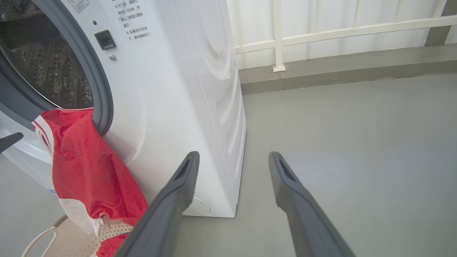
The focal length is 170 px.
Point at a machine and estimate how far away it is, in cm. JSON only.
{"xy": [178, 89], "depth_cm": 22.5}
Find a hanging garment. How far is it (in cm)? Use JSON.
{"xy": [86, 168], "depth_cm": 33.2}
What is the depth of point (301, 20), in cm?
80.7
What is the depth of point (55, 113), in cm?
35.5
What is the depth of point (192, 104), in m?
0.24
